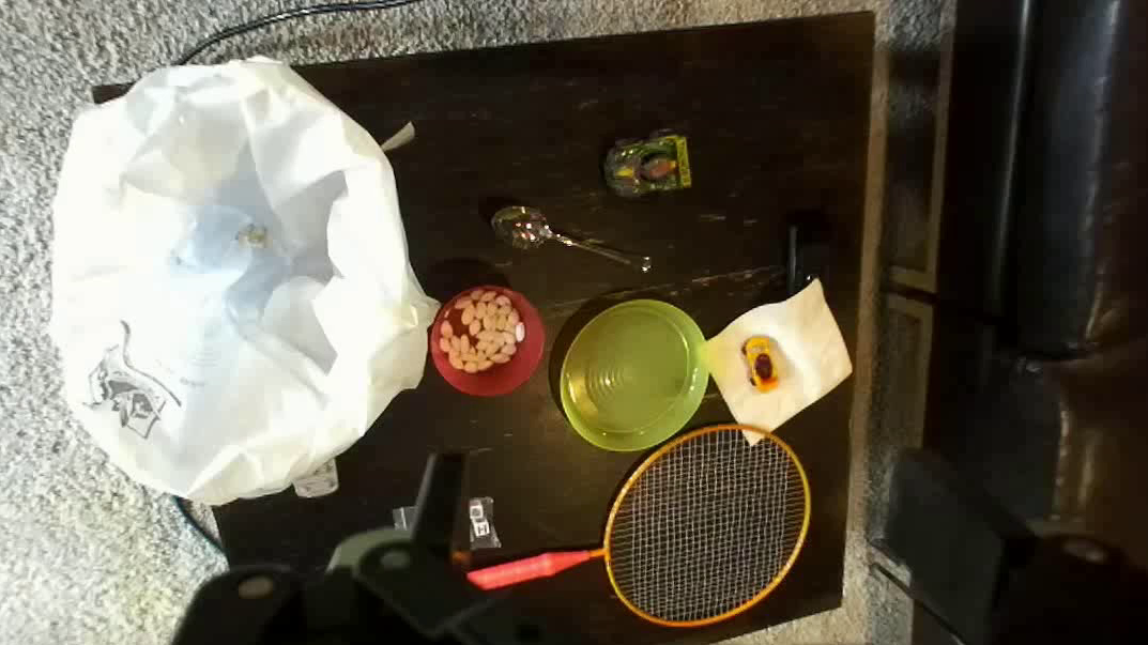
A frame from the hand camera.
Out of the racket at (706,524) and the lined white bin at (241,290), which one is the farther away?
The racket, by depth.
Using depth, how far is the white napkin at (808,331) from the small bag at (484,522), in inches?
It's about 18.0 in.
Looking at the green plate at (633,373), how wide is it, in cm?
Around 18.2 cm, I'd say.
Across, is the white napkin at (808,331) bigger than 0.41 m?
no
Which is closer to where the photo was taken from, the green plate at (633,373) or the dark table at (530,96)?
The dark table is nearer the lens.
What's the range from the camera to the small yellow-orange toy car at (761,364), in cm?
Somewhere near 95.6 cm.
